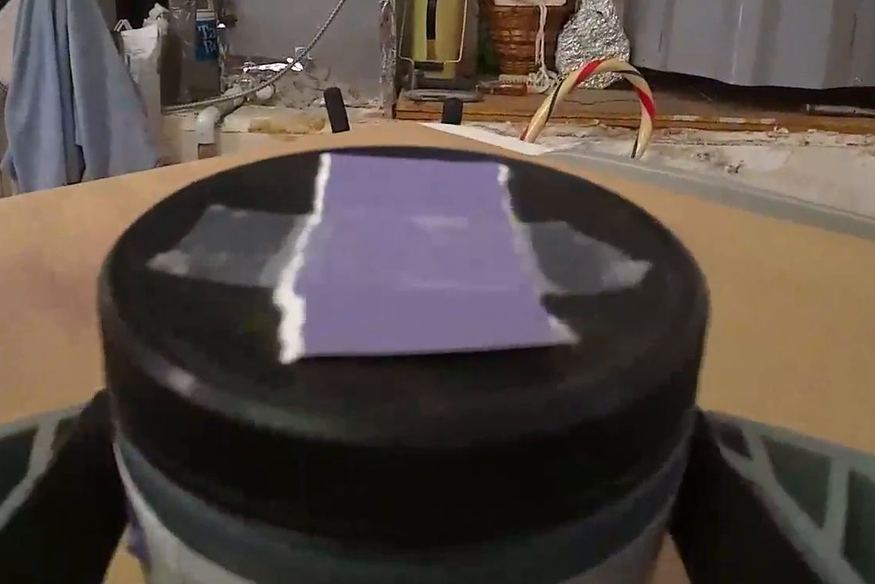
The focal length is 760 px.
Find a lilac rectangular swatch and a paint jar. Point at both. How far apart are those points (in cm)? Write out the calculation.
Lilac rectangular swatch: at (410, 259), depth ≈ 8.9 cm
Paint jar: at (395, 551), depth ≈ 7.0 cm
Gap in the image plane ≈ 2.6 cm
Depth gap = 8.9 - 7.0 = 1.9 cm
Total distance = √(gap in the image plane² + depth gap²) = √(2.6² + 1.9²) = 3.2 cm
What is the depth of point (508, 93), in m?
1.49
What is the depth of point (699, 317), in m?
0.08
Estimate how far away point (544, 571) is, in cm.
7.5
